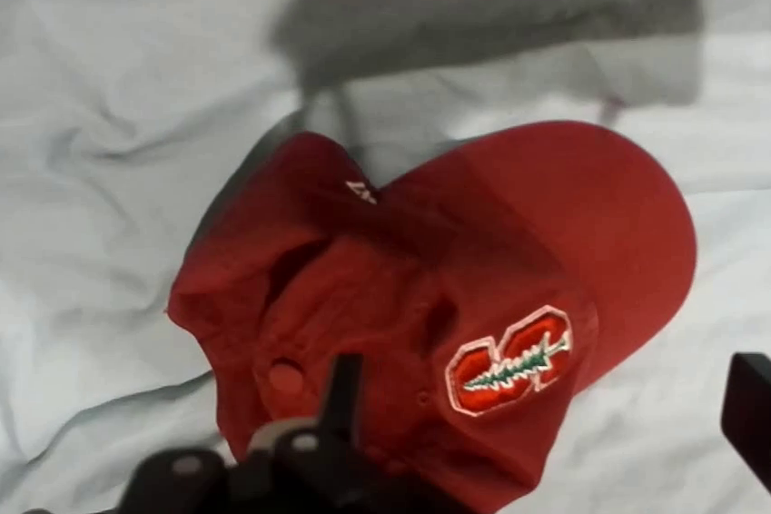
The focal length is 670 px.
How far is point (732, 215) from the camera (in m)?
0.315
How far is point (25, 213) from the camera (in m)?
0.299
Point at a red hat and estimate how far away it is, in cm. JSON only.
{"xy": [495, 273], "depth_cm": 23.9}
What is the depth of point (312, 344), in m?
0.259
